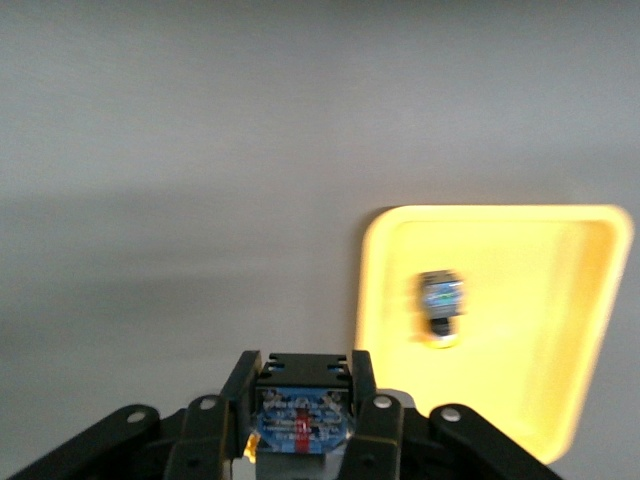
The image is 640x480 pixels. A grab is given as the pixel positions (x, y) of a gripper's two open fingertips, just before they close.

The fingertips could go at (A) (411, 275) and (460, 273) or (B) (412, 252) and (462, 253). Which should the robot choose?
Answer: A

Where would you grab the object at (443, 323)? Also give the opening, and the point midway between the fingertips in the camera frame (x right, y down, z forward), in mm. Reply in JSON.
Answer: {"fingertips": [[397, 309], [468, 305]], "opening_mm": 78, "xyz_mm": [117, 70, 409]}

